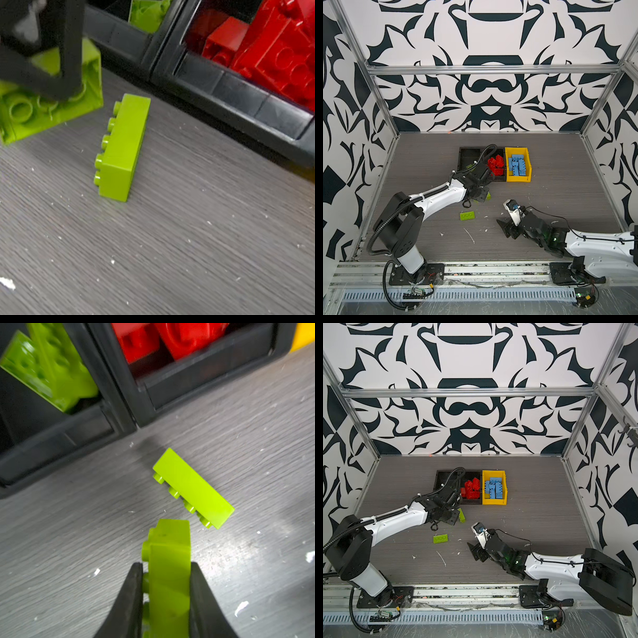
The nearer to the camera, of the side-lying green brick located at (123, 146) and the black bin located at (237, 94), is the side-lying green brick.
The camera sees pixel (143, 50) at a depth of 26.4 centimetres.
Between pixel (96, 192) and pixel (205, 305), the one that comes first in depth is pixel (205, 305).
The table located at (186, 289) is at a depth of 19.5 centimetres.
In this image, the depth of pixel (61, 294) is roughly 17.7 centimetres.
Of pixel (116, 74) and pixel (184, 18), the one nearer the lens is pixel (184, 18).
